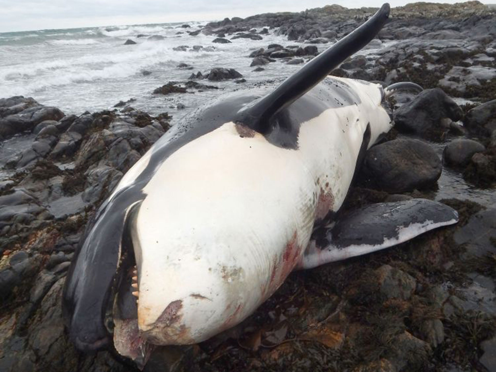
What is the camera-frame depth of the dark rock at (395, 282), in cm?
306.2
